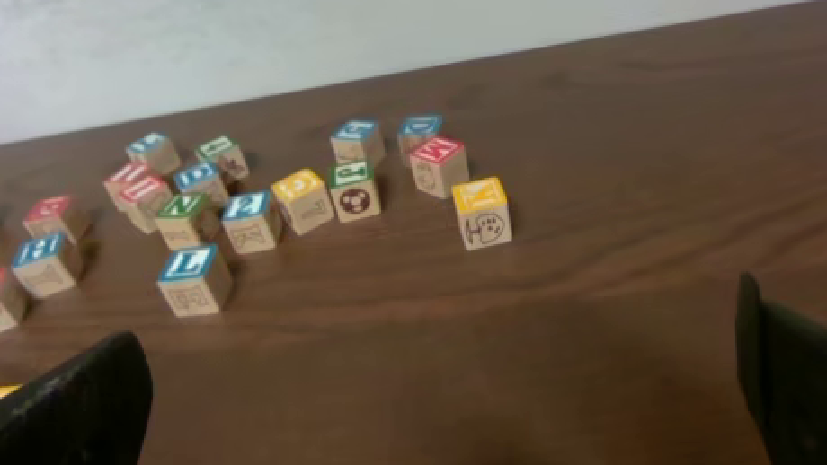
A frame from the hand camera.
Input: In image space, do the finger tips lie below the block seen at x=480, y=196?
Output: yes
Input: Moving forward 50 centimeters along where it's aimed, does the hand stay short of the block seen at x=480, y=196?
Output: no
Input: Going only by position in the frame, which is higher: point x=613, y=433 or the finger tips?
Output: the finger tips
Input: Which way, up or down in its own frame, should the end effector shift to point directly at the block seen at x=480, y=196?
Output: down
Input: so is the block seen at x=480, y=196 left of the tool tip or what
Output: no
